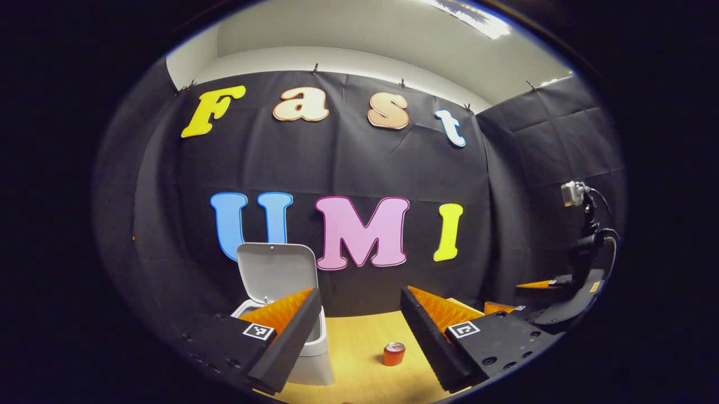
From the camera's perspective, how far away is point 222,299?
537 mm

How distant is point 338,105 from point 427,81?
683mm

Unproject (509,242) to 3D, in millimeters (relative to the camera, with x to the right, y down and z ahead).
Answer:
(827, 221, 708)

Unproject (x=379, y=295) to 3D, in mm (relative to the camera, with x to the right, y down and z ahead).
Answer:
(89, 440, 697)

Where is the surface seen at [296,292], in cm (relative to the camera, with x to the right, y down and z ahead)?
(-16.0, 24.6, 39.1)

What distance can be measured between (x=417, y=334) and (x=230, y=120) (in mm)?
905

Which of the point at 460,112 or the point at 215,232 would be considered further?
the point at 460,112

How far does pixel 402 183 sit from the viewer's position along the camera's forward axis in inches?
27.67

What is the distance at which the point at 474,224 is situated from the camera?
0.782m

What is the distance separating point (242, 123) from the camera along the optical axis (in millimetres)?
552

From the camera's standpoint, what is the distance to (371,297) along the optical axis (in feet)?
2.266

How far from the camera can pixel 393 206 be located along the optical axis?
69.0 centimetres

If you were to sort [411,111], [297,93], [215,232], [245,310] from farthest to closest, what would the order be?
1. [411,111]
2. [297,93]
3. [215,232]
4. [245,310]

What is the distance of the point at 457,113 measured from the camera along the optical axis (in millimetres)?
801

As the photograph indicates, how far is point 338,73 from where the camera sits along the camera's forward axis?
675 mm

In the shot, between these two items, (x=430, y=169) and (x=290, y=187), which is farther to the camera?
(x=430, y=169)

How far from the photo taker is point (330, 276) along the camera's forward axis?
649 millimetres

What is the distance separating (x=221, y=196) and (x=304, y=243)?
1.278 feet

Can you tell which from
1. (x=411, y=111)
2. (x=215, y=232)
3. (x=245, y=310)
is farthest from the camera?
(x=411, y=111)

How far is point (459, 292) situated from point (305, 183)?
39.95 inches

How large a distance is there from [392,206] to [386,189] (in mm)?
78

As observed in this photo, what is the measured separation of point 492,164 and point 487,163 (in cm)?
3.3
